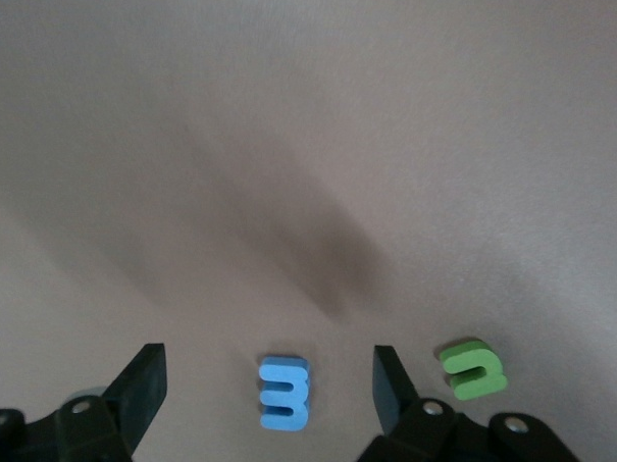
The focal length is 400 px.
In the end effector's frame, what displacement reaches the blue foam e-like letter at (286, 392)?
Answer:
right 6mm / down 23mm / forward 25mm
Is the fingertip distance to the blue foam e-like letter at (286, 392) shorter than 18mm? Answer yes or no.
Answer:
no
